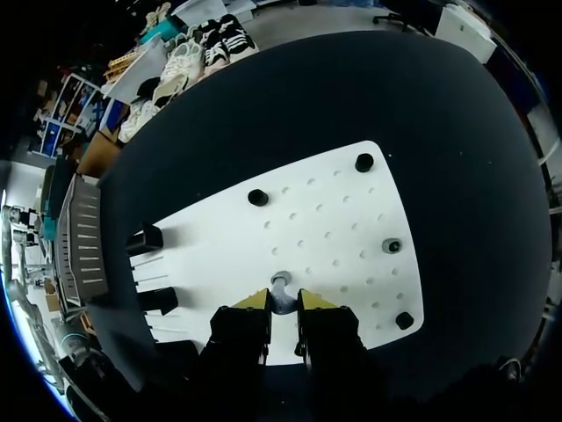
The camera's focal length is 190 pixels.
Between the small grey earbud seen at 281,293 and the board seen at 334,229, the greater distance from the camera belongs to the board.
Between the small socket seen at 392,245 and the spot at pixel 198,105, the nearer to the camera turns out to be the small socket seen at 392,245.
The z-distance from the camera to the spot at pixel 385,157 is 127 millimeters.
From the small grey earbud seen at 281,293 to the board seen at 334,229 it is 57 millimeters.
